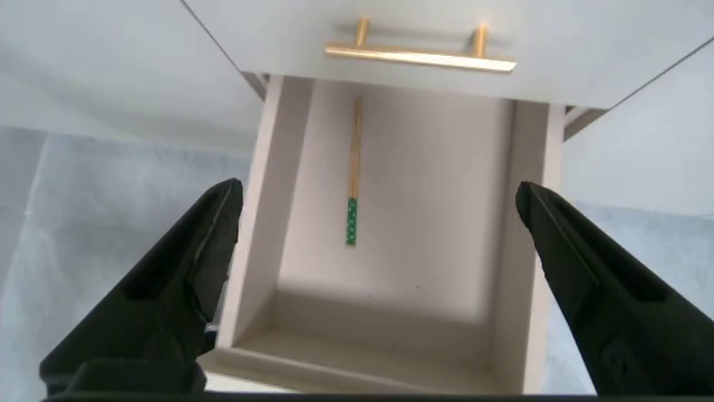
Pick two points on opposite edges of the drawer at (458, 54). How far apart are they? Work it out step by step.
Actual size ≈ 41.9 cm
Endpoints: (228, 54), (686, 54)
Size in the image = 686 - 228 = 458 px
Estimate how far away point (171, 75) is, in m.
0.460
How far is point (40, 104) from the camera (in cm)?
66.9
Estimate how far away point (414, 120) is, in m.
0.582
